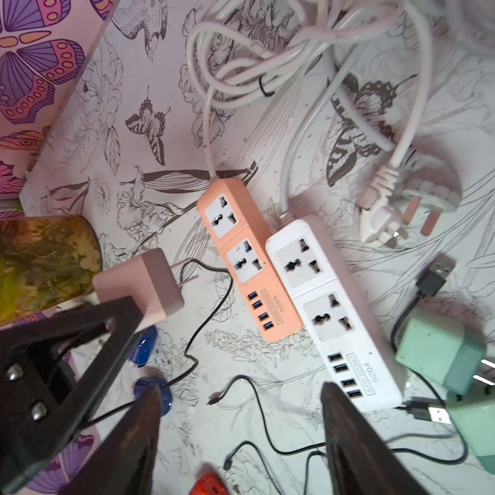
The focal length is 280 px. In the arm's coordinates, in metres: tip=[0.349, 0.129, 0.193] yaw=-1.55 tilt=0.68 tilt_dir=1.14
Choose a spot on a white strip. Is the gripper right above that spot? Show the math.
White strip: pixel (328, 299)
Spot straight below the gripper: (366, 272)
Gap right in the image ≈ -0.022 m
Gap up in the image ≈ -0.020 m
Image right, in the arm's axes = (cos(yaw), sin(yaw)) = (cos(-1.55), sin(-1.55)) = (0.021, -1.000)
Image up, in the arm's axes = (-sin(yaw), cos(yaw)) = (1.000, 0.021)
Move = gap right × image right + gap up × image up = -0.022 × (0.021, -1.000) + (-0.020) × (1.000, 0.021) = (-0.020, 0.022) m
New position = tip + move = (0.349, 0.129) + (-0.020, 0.022) = (0.329, 0.151) m
Length of the move = √((-0.020)² + 0.022²) = 0.030 m
Lined up (within 0.02 m)? 0.030 ≥ 0.02, so no
